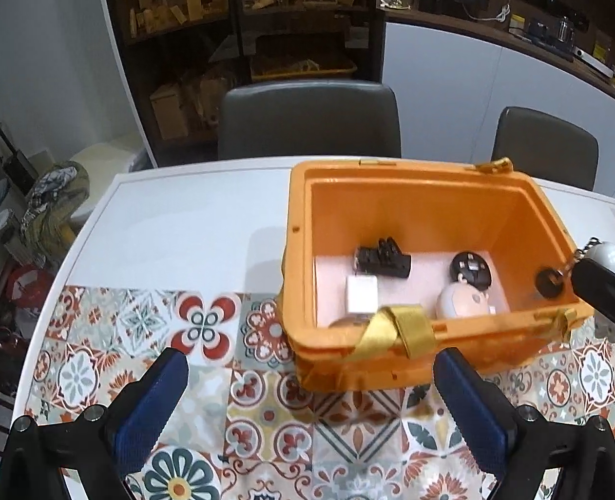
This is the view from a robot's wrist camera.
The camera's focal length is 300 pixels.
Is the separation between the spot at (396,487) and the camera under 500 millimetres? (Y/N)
Y
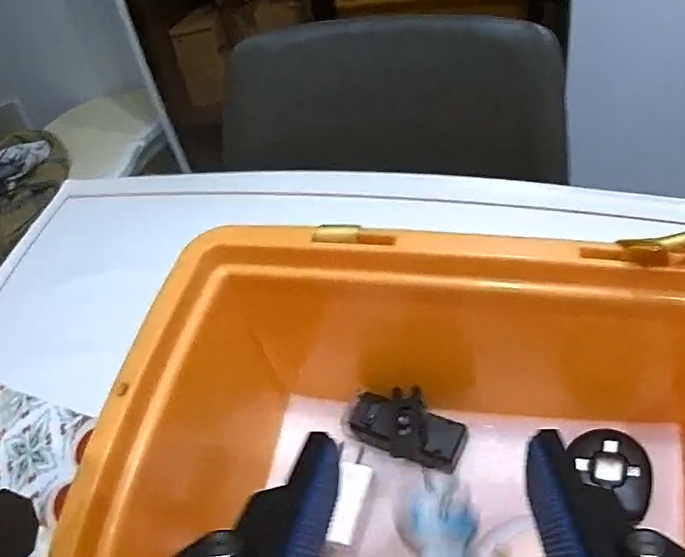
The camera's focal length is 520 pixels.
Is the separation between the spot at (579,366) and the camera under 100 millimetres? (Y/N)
N
